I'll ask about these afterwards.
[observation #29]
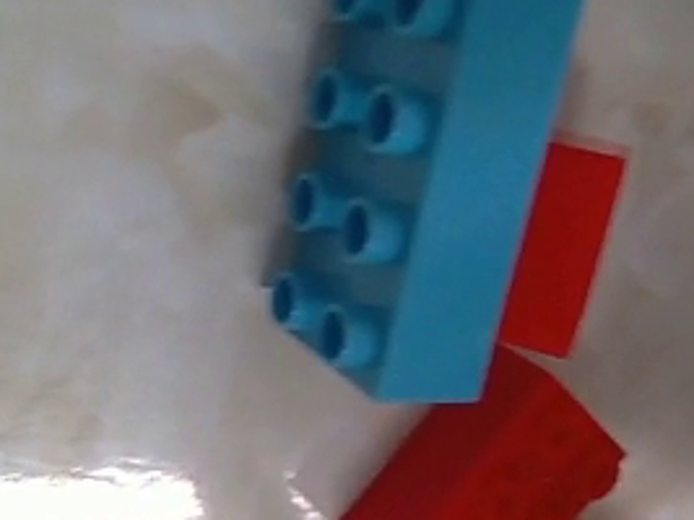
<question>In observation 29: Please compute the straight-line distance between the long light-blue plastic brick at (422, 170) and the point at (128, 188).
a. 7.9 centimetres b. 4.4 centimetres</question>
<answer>b</answer>
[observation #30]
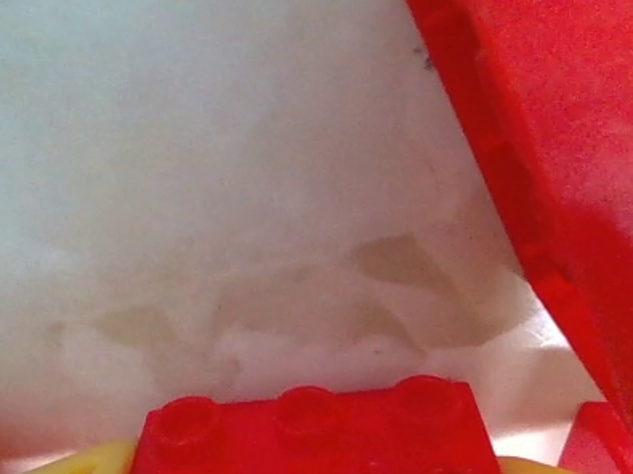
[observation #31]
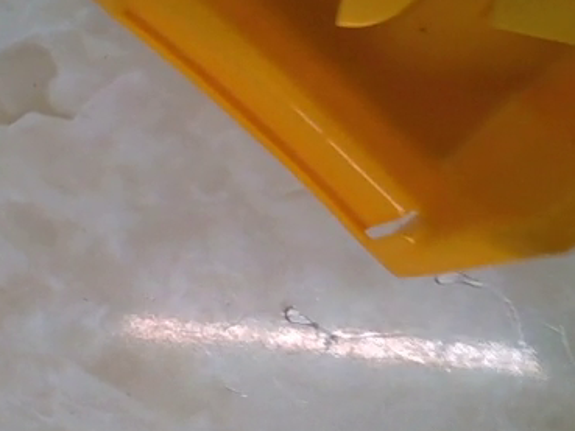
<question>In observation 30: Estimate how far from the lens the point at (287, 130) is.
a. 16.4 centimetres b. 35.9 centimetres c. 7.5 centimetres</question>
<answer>c</answer>
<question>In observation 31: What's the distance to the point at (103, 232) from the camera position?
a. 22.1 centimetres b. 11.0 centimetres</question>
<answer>a</answer>
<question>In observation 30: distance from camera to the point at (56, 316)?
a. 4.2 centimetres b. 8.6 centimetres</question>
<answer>b</answer>
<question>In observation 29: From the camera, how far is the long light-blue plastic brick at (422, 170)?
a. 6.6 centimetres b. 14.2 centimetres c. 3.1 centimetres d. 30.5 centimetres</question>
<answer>b</answer>
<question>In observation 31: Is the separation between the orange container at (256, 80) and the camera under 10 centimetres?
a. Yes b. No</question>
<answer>b</answer>
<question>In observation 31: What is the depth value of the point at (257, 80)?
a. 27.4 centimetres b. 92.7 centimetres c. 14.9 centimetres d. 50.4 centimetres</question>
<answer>c</answer>
